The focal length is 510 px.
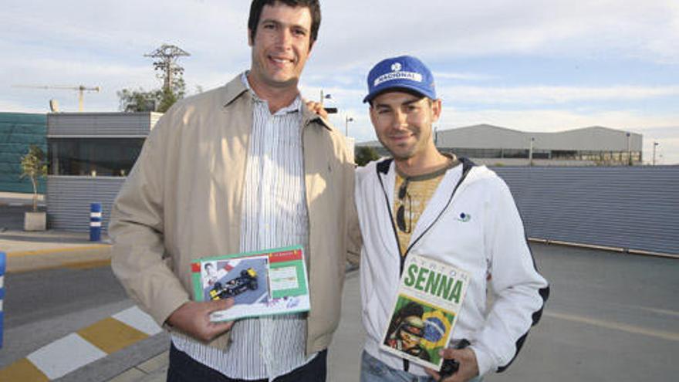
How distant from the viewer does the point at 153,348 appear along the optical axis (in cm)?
535

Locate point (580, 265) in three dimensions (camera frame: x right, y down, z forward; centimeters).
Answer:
(539, 166, 1141)

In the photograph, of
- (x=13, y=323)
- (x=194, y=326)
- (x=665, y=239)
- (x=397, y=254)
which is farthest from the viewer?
(x=665, y=239)

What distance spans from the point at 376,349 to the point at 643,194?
14.0 metres

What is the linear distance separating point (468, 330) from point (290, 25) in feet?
4.94

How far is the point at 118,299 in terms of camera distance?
7.50m

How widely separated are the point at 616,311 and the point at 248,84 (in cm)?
678

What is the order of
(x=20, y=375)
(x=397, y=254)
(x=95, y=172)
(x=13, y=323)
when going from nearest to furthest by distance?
1. (x=397, y=254)
2. (x=20, y=375)
3. (x=13, y=323)
4. (x=95, y=172)

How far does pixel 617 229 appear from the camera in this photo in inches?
558

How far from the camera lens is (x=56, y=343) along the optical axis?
5.47 m

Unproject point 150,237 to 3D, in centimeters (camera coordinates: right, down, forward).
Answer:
(-77, 19, 206)

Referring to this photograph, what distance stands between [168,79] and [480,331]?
51664mm

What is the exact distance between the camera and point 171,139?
2.10 meters

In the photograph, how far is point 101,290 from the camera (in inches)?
316

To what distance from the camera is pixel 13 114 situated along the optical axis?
34.3 meters

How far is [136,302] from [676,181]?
14682 mm

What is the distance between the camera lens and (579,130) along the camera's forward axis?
67.7 metres

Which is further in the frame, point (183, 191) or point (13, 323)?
point (13, 323)

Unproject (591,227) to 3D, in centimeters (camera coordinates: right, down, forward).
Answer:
(726, 105, 1470)

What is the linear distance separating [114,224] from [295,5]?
3.85 ft

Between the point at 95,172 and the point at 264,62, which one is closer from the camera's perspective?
the point at 264,62

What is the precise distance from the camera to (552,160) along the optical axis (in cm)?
6550

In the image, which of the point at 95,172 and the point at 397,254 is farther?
the point at 95,172
